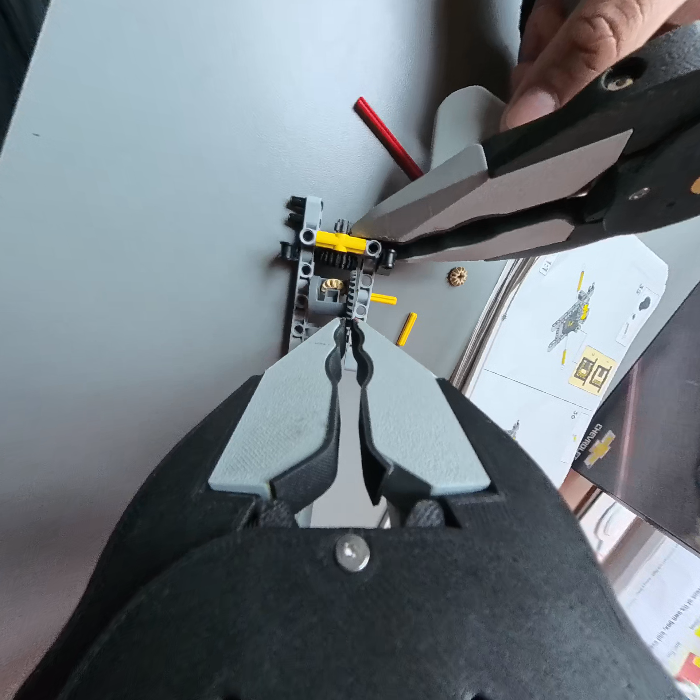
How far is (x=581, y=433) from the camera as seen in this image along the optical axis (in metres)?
0.307

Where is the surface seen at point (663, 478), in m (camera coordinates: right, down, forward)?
(0.283, 0.116, 0.265)

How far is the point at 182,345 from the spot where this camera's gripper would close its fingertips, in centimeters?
8.9

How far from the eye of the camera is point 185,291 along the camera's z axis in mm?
148

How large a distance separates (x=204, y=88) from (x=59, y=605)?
0.970 feet

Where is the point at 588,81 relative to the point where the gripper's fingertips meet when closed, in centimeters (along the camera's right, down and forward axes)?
(8.0, -7.6, -5.4)

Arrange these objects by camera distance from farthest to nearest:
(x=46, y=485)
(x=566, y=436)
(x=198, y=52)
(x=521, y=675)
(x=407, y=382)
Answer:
(x=566, y=436) > (x=46, y=485) > (x=198, y=52) > (x=407, y=382) > (x=521, y=675)

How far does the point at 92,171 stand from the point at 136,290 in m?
0.049

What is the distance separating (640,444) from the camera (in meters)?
0.287

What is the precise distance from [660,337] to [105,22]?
1.572 feet

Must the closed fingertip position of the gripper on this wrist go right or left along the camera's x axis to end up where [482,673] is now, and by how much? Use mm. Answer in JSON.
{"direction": "right", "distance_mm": 18}

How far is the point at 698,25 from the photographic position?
7.7cm

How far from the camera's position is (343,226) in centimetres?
14.7

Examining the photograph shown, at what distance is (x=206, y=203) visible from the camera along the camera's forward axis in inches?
5.48

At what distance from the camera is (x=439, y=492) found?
0.063 metres

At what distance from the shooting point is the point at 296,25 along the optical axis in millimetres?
129

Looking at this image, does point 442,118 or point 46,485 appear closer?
point 442,118

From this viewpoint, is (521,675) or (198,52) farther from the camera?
(198,52)

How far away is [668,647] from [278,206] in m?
0.552

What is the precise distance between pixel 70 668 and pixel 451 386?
0.094 m

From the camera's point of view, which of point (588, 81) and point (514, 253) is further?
point (514, 253)

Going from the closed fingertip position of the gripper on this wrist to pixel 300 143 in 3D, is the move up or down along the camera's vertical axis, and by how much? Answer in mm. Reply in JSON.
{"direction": "up", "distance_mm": 87}

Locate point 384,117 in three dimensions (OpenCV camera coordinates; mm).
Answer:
(18, -121, 153)

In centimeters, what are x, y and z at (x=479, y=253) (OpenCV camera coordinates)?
(6.8, -5.1, 15.4)

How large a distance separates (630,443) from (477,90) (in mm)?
347

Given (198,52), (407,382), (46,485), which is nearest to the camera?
(407,382)

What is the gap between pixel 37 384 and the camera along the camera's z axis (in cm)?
13.9
